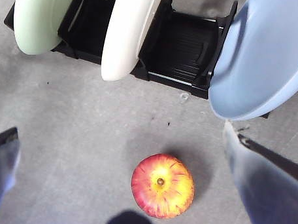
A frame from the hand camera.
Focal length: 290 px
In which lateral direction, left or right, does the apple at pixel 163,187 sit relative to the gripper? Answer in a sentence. I'm going with right.
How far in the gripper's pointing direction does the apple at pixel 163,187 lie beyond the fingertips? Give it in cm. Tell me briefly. Still 14.5 cm.
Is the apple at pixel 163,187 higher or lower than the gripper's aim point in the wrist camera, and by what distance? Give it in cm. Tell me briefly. Estimate: 15.6 cm down.
